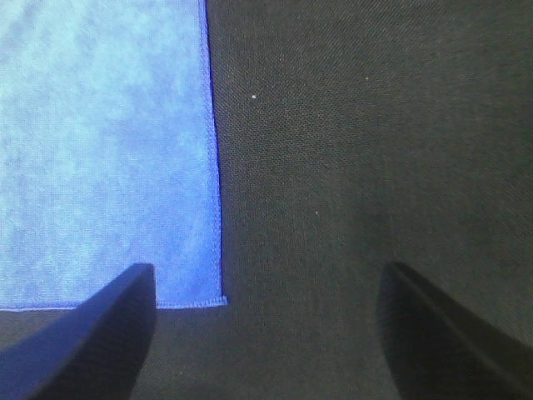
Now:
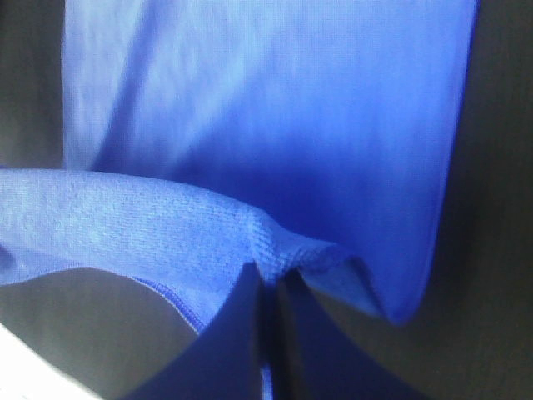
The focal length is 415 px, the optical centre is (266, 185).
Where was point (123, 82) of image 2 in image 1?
out of view
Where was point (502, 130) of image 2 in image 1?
[227, 26]
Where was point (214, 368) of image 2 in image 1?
on the gripper
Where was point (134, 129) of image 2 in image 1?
out of view
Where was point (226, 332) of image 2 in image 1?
on the gripper
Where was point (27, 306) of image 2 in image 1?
out of view
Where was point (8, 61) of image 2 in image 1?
out of view
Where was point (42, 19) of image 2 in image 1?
out of view
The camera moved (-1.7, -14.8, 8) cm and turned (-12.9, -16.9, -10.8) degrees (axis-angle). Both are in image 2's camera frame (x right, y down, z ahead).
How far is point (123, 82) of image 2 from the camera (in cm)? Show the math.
In image 1: out of view, so can't triangulate
Depth by eye ≈ 31.0 cm
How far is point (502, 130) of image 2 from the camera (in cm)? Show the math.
In image 1: (227, 26)
Lens distortion: small
Without the rotation = (227, 26) rotated by (12.9, 16.9, 10.8) degrees = (399, -93)
Disparity in y = -93 - 130 = -223 px
Pixels from centre = -93 - 185 = -278 px
Depth = (focal length * move down - pixels from centre * move ahead) / disparity = (415 * (-14.8) - (-278) * 8) / (-223) = (-6142 - (-2224)) / (-223) = -3918 / (-223) = 17.6 cm
